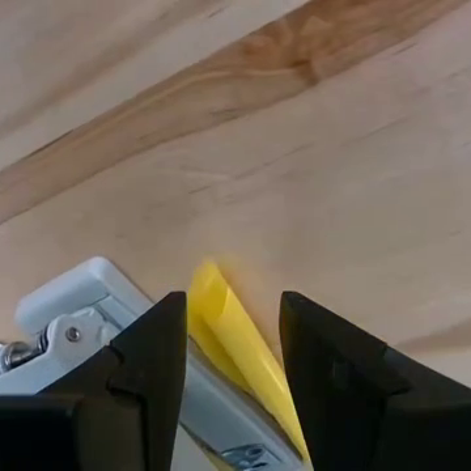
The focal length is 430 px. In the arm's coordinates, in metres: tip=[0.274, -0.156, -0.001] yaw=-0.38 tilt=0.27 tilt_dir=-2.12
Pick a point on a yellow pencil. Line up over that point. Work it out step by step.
Yellow pencil: at (225, 326)
Spot straight below the gripper: (239, 283)
Gap right in the picture ~ -0.003 m
Gap up in the picture ~ -0.011 m
Picture right, in the arm's axes = (cos(yaw), sin(yaw)) = (cos(-0.38), sin(-0.38)) = (0.929, -0.371)
Picture up, in the arm's axes = (-sin(yaw), cos(yaw)) = (0.371, 0.929)
Move = gap right * picture right + gap up * picture up = -0.003 * (0.929, -0.371) + (-0.011) * (0.371, 0.929) = (-0.007, -0.009) m
Goal = tip + move = (0.274, -0.156) + (-0.007, -0.009) = (0.267, -0.165) m
Length of the move = sqrt((-0.007)**2 + (-0.009)**2) = 0.011 m
Lined up to begin with (within 0.02 m)? 0.011 < 0.02, so yes
